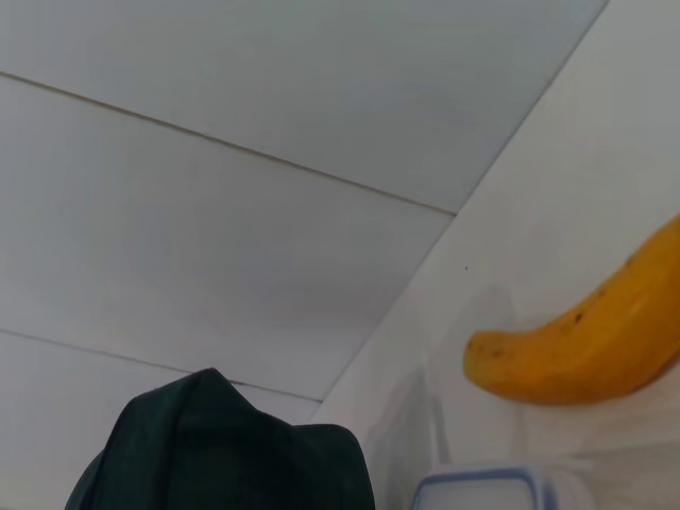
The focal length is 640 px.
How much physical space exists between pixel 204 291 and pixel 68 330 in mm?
175

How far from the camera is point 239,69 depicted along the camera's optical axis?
0.449 meters

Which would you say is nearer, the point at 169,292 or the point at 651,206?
the point at 651,206

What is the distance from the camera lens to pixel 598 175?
0.350 metres

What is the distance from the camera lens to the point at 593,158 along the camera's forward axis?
0.362 metres

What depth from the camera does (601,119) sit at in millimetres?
366

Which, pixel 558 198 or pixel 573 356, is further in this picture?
pixel 558 198

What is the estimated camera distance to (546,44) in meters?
0.428

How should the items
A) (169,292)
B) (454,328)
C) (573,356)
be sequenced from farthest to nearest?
1. (169,292)
2. (454,328)
3. (573,356)

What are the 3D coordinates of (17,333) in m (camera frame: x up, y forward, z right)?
(-0.082, 0.704, -0.357)

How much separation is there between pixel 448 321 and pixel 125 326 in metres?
0.365

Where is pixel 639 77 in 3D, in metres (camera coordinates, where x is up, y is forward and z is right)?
(0.095, 0.343, 0.154)

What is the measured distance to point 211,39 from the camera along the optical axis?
433 millimetres

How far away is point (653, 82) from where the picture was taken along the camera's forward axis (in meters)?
0.328

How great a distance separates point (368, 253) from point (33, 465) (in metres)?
0.711

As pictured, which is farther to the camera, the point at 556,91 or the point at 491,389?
the point at 556,91

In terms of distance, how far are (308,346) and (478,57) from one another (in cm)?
37.7

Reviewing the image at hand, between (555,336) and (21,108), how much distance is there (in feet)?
1.355

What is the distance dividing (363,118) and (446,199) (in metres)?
0.106

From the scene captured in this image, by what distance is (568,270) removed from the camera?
35.0cm

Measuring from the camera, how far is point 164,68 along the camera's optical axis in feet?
1.481

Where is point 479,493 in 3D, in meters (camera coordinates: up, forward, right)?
(-0.131, 0.360, 0.073)

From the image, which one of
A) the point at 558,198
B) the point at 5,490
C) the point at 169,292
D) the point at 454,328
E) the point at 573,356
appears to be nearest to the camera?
the point at 573,356
